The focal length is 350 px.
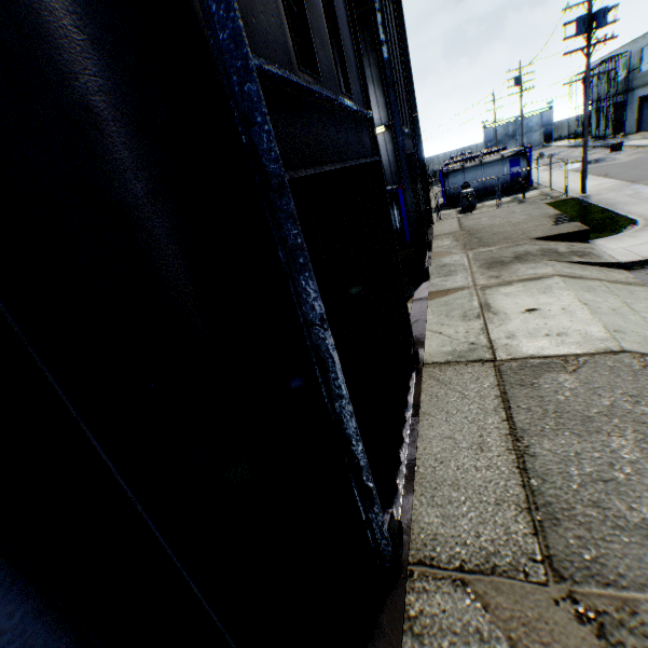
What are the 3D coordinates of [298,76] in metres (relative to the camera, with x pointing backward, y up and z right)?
(-3.13, 2.21, -0.23)

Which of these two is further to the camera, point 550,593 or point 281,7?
point 550,593

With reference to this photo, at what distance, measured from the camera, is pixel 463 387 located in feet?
21.9

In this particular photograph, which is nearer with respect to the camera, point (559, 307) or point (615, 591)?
point (615, 591)

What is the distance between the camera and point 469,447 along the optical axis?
532 centimetres

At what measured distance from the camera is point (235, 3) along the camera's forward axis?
2.07 m

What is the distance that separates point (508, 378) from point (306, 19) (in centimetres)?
631

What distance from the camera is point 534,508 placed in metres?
4.21

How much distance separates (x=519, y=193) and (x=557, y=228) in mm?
14578

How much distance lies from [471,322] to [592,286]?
375cm

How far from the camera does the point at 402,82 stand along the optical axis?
1388cm

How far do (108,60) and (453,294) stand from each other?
10.4 meters

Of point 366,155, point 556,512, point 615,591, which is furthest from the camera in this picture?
point 366,155

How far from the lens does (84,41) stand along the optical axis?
6.40ft

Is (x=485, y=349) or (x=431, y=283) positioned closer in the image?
(x=485, y=349)

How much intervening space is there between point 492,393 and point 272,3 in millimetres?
6276

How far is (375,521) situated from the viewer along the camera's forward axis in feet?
12.3

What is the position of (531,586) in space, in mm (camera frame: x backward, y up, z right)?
(-3502, -2731, 2154)

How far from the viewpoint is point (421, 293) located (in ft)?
38.0

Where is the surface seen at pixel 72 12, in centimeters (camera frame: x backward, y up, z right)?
(-191, 167, -135)

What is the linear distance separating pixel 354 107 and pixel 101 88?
3632 millimetres

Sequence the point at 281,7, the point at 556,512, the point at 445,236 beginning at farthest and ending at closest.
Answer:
the point at 445,236
the point at 556,512
the point at 281,7

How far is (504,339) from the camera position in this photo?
784cm
